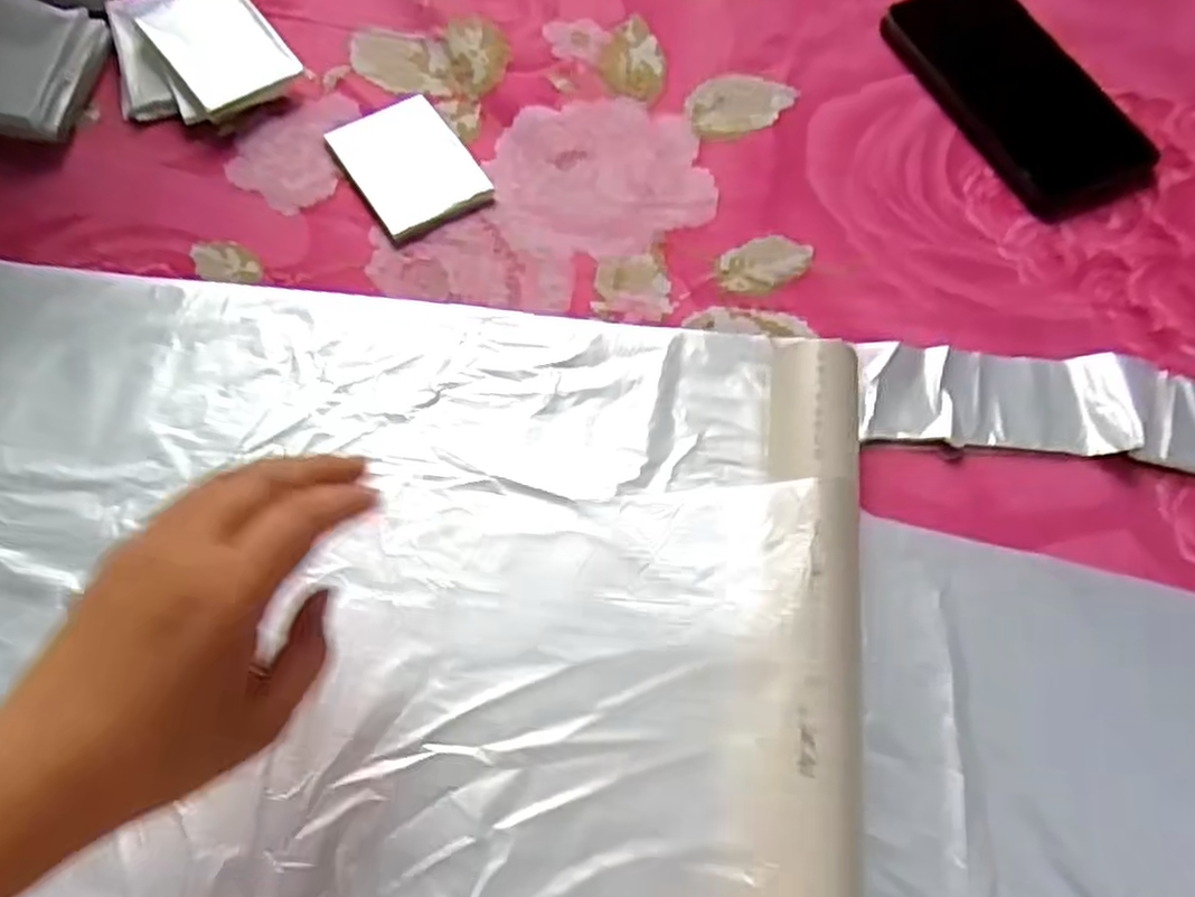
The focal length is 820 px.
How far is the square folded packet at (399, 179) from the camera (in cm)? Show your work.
Edge pixels: (373, 112), (448, 221)
Actual size ~ 7.4 cm
Apparent size = sqrt((448 - 373)**2 + (221 - 112)**2) = 132 px
Depth = focal length * actual size / apparent size = 820 * 7.4 / 132 = 46.0 cm
